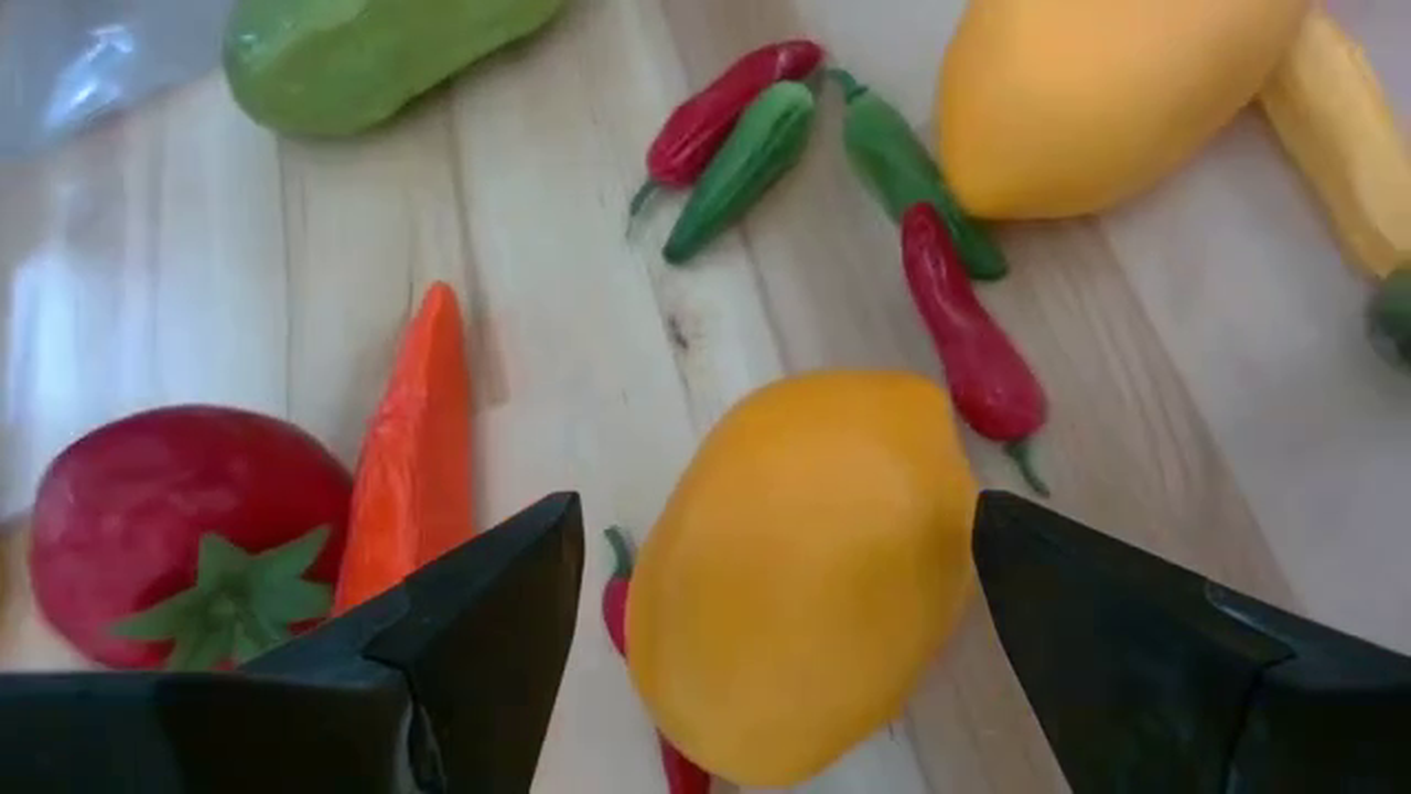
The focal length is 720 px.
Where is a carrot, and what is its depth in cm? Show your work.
Position in the image: (415, 453)
Opposite edges: (362, 444), (473, 463)
Size in pixels = √((473 - 362)² + (463 - 444)²) = 113 px
Real size ≈ 2.7 cm
Depth = focal length × real size / size in pixels = 720 × 2.7 / 113 = 17.2 cm
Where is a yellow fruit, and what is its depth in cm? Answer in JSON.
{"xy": [1114, 89], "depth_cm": 12.4}
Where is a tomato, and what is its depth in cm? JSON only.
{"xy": [190, 517], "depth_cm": 15.1}
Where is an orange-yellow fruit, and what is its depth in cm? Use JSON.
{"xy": [805, 563], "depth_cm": 11.5}
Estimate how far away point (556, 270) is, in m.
0.203
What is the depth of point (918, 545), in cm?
11.7
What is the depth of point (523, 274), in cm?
20.6
